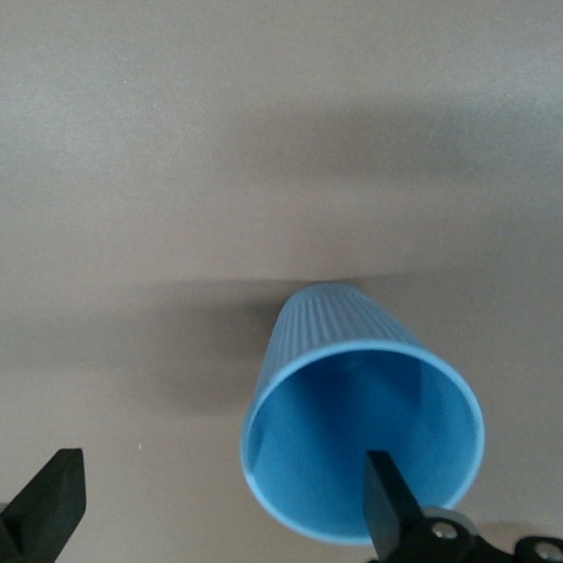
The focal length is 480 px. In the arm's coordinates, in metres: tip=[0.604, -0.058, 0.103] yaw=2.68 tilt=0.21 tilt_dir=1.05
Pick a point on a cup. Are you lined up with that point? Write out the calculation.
Cup: at (351, 386)
Spot straight below the gripper: (236, 354)
Gap right in the picture: about 0.062 m
Gap up in the picture: about -0.014 m
Picture right, in the arm's axes = (cos(yaw), sin(yaw)) = (cos(2.68), sin(2.68)) = (-0.895, 0.445)
Picture up, in the arm's axes = (-sin(yaw), cos(yaw)) = (-0.445, -0.895)
Move = gap right * picture right + gap up * picture up = 0.062 * (-0.895, 0.445) + (-0.014) * (-0.445, -0.895) = (-0.049, 0.040) m
Target = tip + move = (0.604, -0.058) + (-0.049, 0.040) = (0.555, -0.018) m
Distance to move = sqrt((-0.049)^2 + 0.040^2) = 0.063 m
Lined up (within 0.02 m)? 0.063 >= 0.02, so no
